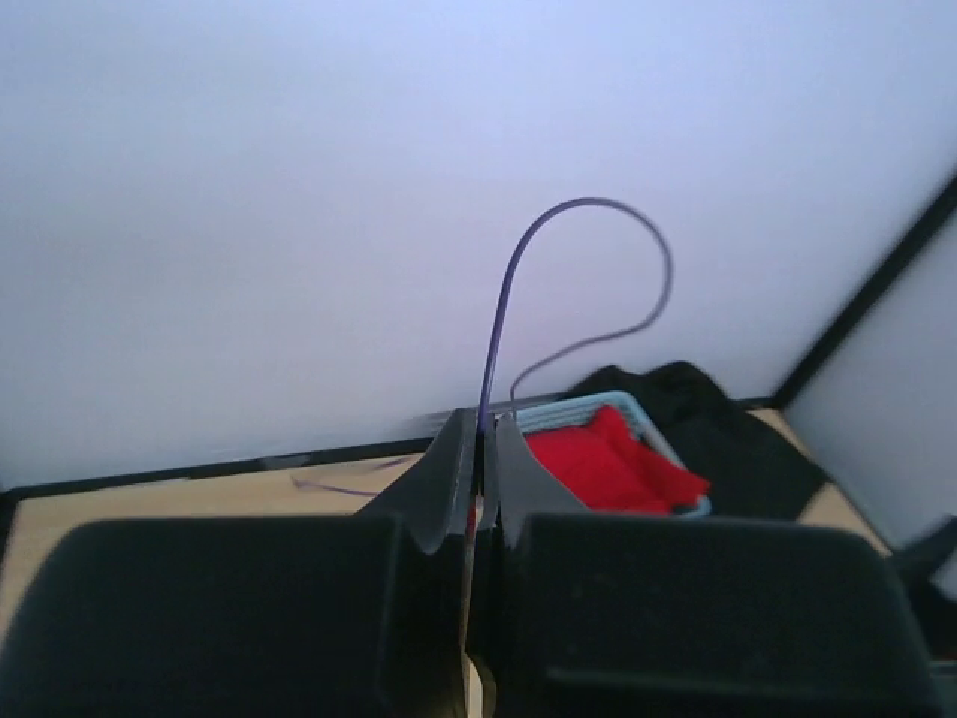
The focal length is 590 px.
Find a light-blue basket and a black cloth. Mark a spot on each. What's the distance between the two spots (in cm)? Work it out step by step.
Light-blue basket: pixel (573, 412), depth ≈ 83.3 cm
Black cloth: pixel (763, 479), depth ≈ 86.1 cm
Gap in the image plane ≈ 30.4 cm
Depth gap = 86.1 − 83.3 = 2.8 cm
Distance = √(gap in the image plane² + depth gap²) = √(30.4² + 2.8²) = 30.5 cm
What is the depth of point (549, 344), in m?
0.785
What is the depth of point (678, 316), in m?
0.830
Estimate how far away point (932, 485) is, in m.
0.859
